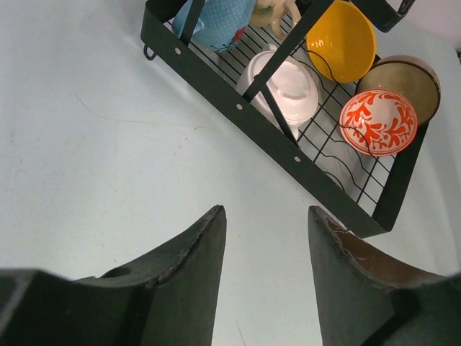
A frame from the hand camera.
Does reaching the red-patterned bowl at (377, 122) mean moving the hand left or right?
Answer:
right
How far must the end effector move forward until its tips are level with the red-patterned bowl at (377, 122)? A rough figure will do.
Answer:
roughly 31 cm
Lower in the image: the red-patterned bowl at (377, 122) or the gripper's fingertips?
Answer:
the gripper's fingertips
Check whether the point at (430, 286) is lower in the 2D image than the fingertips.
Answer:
yes
